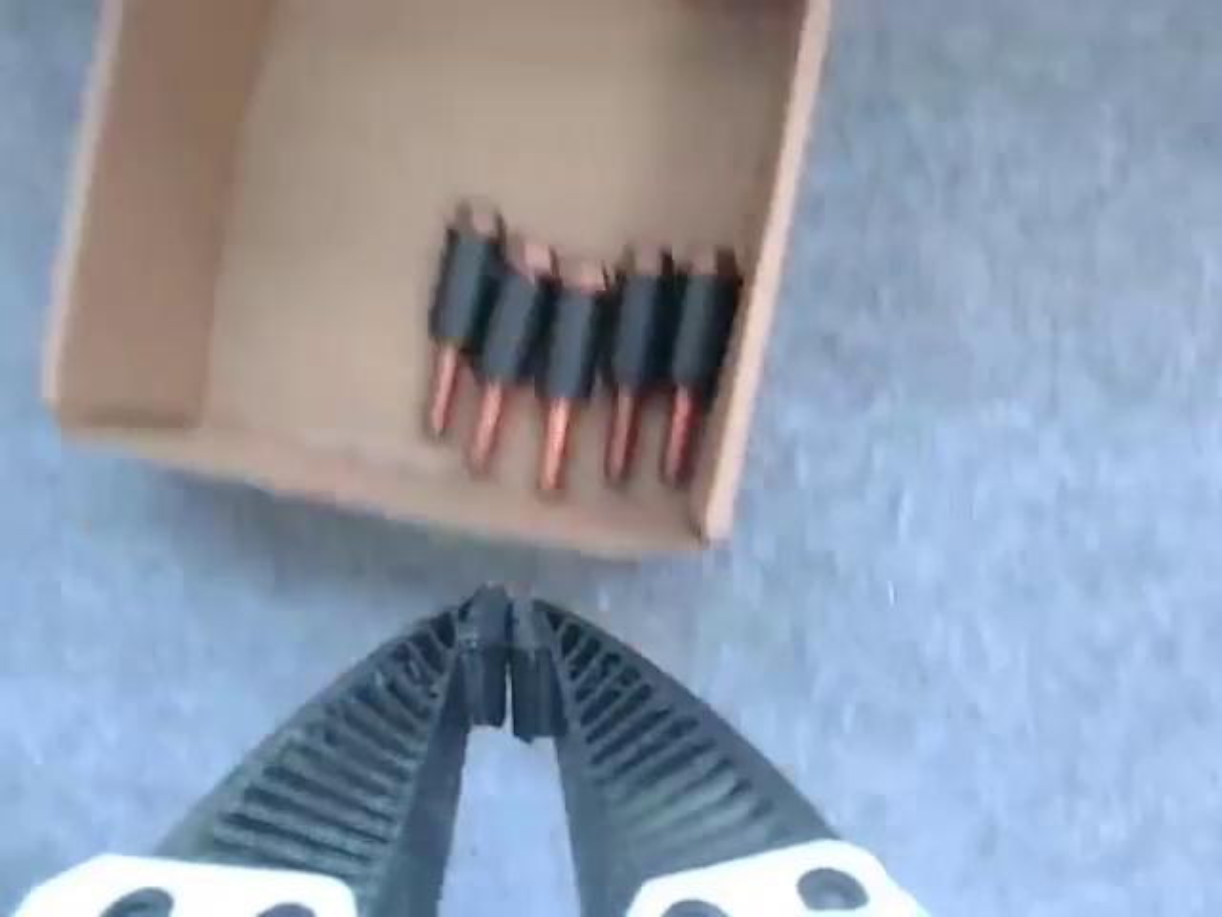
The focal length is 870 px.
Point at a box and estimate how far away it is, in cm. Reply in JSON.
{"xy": [155, 230], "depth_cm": 26.1}
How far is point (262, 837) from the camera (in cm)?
8.2
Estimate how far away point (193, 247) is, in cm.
28.1
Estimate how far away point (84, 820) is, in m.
0.305
